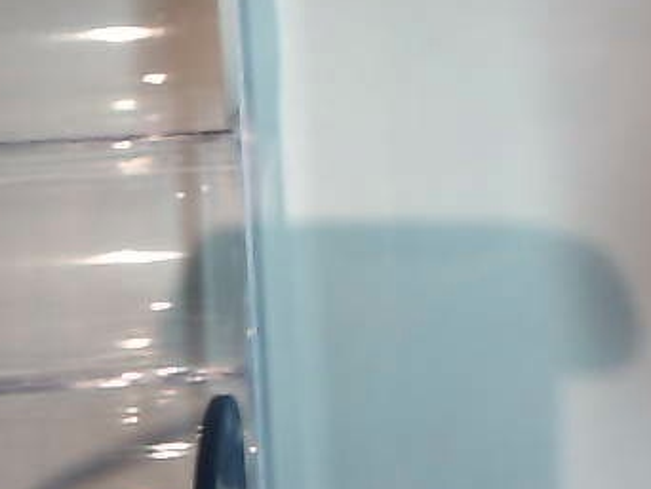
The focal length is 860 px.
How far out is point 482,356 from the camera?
0.530 feet

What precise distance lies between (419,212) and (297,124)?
28 mm

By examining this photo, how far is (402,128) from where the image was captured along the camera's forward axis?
163 millimetres

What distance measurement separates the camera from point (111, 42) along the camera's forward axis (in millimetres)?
159

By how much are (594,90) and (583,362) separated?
0.051 meters

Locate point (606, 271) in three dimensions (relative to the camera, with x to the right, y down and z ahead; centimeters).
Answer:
(5.2, 0.5, 16.4)

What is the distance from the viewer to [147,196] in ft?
0.518

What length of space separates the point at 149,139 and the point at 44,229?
0.99 inches

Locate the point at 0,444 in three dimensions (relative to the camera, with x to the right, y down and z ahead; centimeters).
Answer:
(-5.7, 3.5, 15.5)

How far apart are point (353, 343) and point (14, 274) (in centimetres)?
6.3

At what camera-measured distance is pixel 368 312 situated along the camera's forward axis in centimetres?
16.0

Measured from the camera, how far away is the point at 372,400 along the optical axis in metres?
0.160

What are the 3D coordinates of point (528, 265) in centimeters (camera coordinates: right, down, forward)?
(3.7, 0.4, 16.3)

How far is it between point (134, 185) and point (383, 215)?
0.047 metres

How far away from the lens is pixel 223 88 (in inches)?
6.29

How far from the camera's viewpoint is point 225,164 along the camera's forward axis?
0.522 feet

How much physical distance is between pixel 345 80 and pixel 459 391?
0.061 m

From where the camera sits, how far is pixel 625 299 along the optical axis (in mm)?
164
